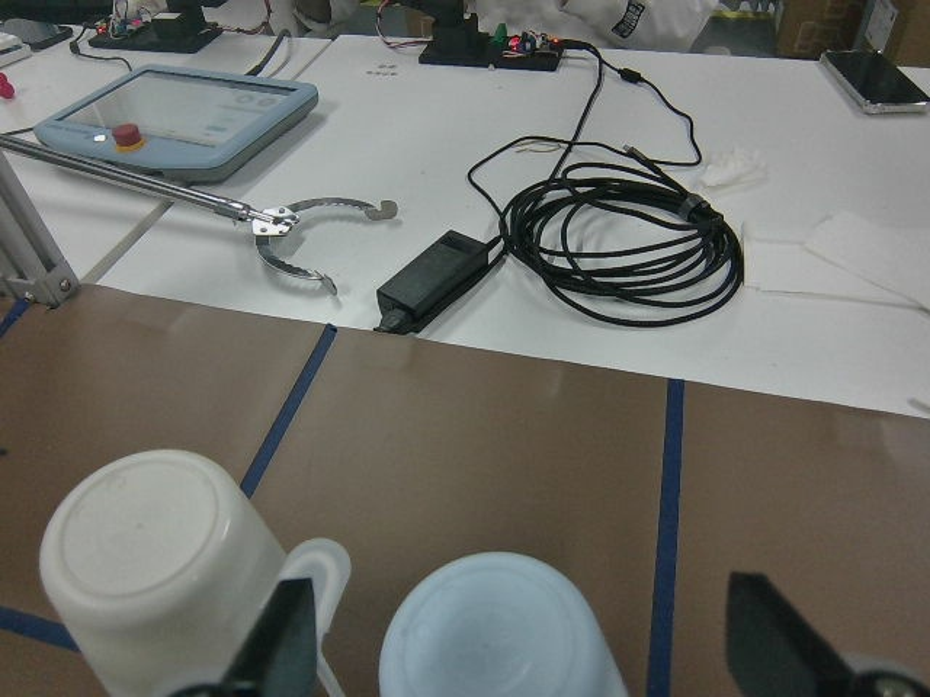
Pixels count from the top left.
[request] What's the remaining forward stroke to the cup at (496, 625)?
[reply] 17 mm
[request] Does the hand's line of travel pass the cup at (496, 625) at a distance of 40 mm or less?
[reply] yes
